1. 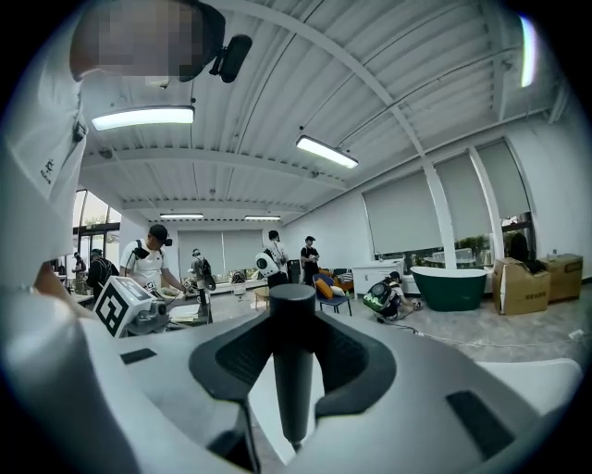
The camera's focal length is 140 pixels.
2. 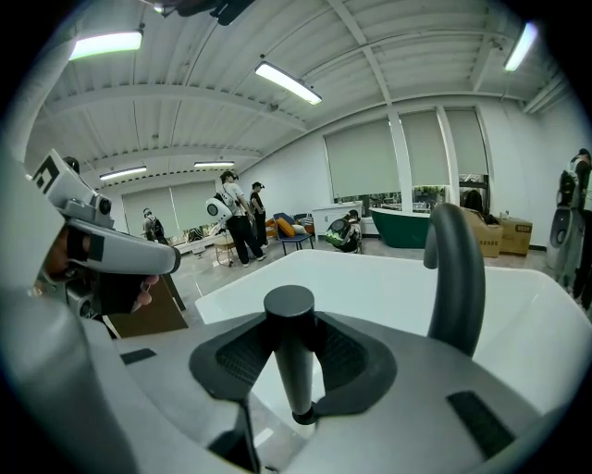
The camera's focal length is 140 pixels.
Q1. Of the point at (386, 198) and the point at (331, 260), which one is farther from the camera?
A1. The point at (386, 198).

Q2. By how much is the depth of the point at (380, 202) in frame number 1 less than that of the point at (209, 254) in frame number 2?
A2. 2.7 feet.

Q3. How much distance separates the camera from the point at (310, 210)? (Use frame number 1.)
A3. Approximately 15.2 feet.

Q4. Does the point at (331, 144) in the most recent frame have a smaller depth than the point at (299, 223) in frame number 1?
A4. Yes.

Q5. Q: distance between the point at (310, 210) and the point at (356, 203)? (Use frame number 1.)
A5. Approximately 5.4 feet.

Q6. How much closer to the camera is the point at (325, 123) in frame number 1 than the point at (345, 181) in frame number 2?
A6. 4.7 feet.

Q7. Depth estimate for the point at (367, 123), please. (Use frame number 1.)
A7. Approximately 4.4 feet.

